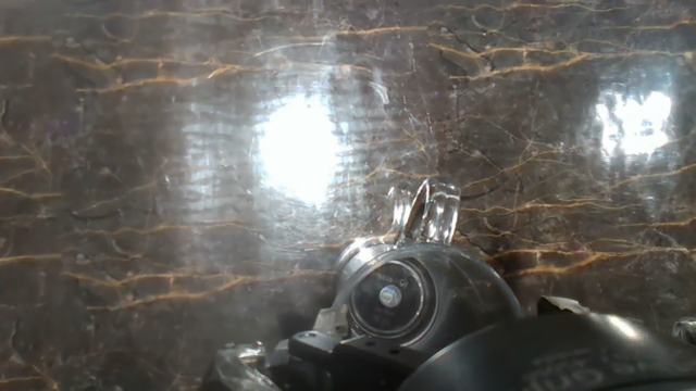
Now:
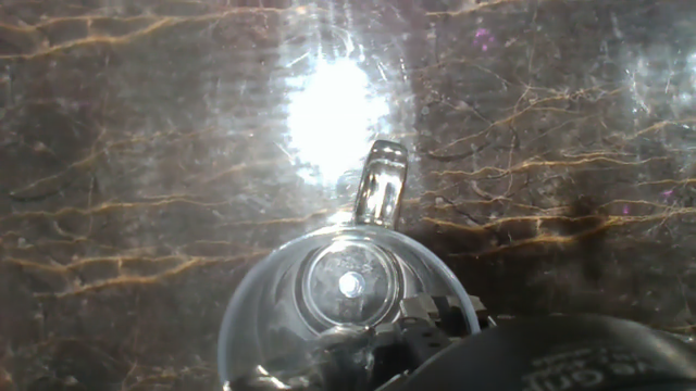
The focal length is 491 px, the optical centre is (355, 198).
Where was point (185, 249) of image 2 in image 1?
[232, 268]
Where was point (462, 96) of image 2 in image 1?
[477, 146]
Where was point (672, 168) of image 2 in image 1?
[645, 214]
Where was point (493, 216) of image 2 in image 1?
[501, 248]
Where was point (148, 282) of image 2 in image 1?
[196, 298]
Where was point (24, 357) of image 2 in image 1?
[71, 367]
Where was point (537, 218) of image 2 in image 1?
[537, 252]
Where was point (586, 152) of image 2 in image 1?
[577, 198]
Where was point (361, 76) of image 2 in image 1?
[394, 125]
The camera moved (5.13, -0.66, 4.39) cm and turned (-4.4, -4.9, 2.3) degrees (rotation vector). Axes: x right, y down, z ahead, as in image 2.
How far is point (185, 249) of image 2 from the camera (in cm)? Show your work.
In image 1: (232, 268)
Lens distortion: small
Corrected for the turn = (232, 268) rotated by (4.4, 4.9, -2.3) degrees = (279, 233)
Parallax in x = 279 - 185 = 94 px
Pixels from centre = 279 - 355 = -76 px
Depth = (focal length · move right - pixels from centre · move ahead) / parallax = (491 · 5.13 - (-76) · 4.39) / 94 = (2518.83 - (-333.64)) / 94 = 2852.47 / 94 = 30.3 cm
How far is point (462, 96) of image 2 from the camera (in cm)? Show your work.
In image 1: (477, 146)
Lens distortion: small
Corrected for the turn = (477, 146) rotated by (4.4, 4.9, -2.3) degrees = (521, 100)
Parallax in x = 521 - 462 = 59 px
Pixels from centre = 521 - 355 = 166 px
Depth = (focal length · move right - pixels from centre · move ahead) / parallax = (491 · 5.13 - 166 · 4.39) / 59 = (2518.83 - 728.74) / 59 = 1790.09 / 59 = 30.3 cm
